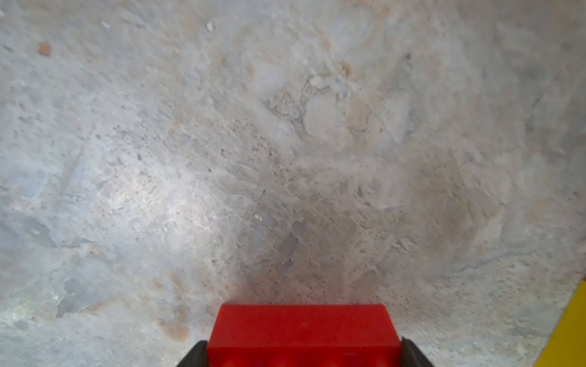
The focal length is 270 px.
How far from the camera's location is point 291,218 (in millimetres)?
94

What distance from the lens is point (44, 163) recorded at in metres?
0.089

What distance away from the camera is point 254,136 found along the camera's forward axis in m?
0.086

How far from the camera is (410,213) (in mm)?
93

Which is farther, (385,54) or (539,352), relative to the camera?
(539,352)

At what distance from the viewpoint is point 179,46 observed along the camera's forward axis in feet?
0.262

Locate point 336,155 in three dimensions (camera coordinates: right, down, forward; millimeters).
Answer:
(14, -8, 88)

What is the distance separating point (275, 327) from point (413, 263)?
0.054m

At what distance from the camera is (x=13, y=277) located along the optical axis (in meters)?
0.100

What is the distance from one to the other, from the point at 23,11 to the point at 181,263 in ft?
0.266

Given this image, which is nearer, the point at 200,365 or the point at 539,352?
the point at 200,365

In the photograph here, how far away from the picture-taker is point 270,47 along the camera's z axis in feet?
0.261

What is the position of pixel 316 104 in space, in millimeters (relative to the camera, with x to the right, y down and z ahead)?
(7, -22, 84)

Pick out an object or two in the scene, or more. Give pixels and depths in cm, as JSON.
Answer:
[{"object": "red brick", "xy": [302, 327], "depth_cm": 9.0}]

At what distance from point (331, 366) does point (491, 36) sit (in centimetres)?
10.1

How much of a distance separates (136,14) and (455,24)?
3.51 inches

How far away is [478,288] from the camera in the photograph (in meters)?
0.101

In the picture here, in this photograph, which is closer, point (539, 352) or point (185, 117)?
point (185, 117)
